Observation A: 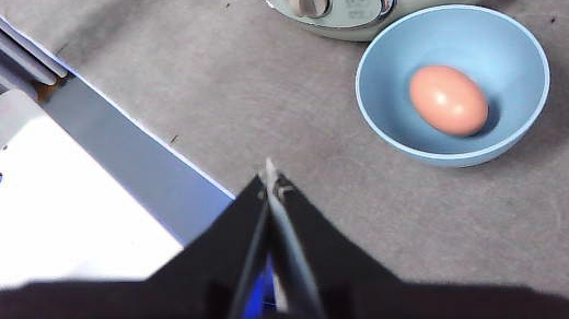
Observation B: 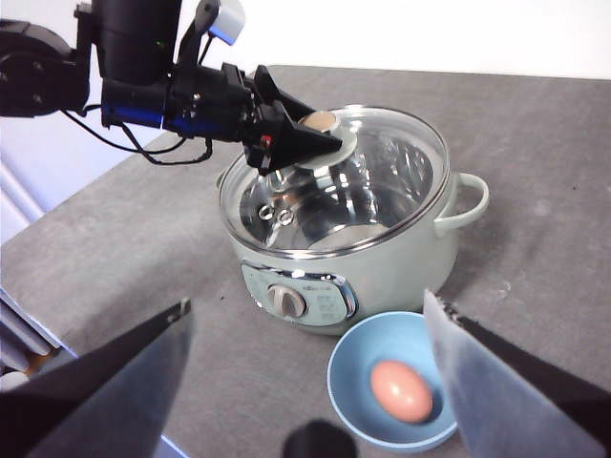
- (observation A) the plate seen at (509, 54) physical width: 11.9 centimeters
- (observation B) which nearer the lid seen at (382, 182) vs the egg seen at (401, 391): The egg
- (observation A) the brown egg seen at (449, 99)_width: 4.1 centimeters
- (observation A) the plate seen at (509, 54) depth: 34.3 centimeters
